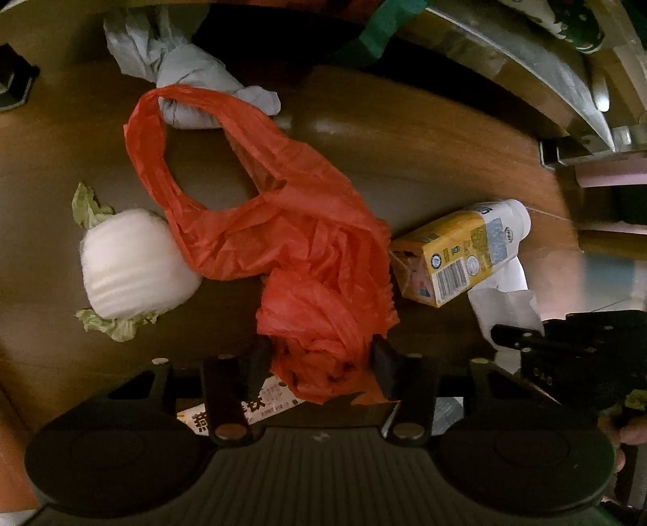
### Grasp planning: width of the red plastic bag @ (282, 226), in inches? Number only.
3.3

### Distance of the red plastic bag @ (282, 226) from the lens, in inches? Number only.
5.3

